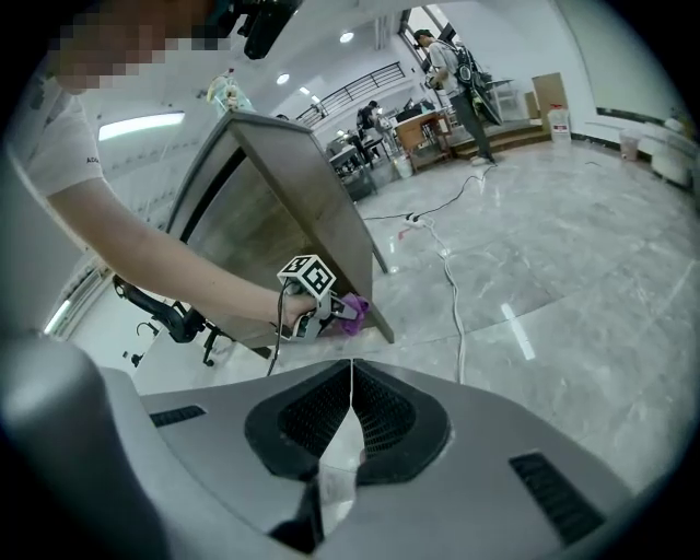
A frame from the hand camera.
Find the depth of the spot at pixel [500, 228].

Roughly 65.8cm from the viewpoint.

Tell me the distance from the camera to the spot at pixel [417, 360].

Close to 49.1cm.

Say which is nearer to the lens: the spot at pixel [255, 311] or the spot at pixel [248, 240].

That would be the spot at pixel [255, 311].

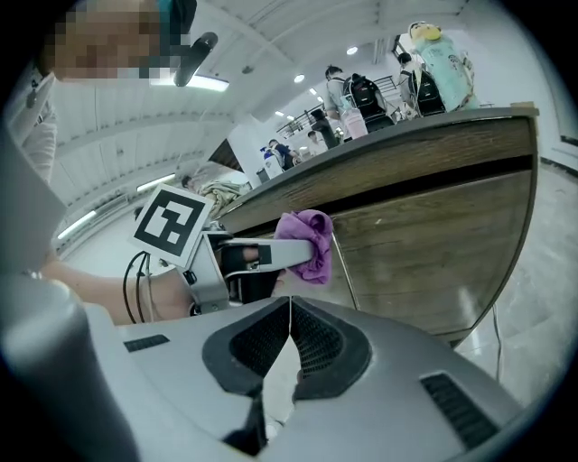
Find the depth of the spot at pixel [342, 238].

Roughly 22.2cm from the viewpoint.

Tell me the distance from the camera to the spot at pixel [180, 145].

Close to 258.3cm.

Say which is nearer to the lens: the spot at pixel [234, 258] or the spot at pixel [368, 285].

That would be the spot at pixel [234, 258].

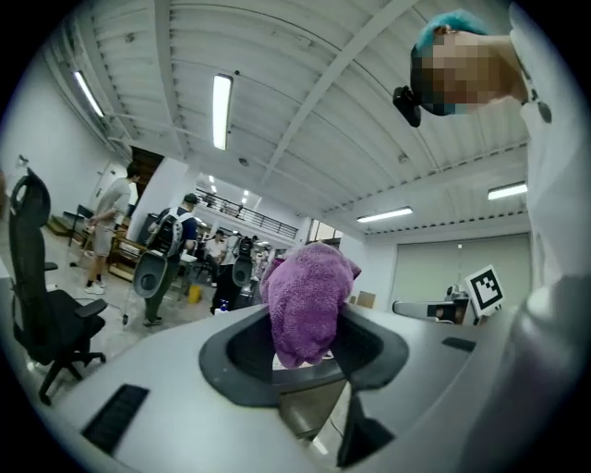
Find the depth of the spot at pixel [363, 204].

Roughly 280.2cm from the viewpoint.

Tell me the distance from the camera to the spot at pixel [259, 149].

Close to 213.7cm.

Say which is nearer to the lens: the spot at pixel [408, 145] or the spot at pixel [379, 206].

That would be the spot at pixel [408, 145].

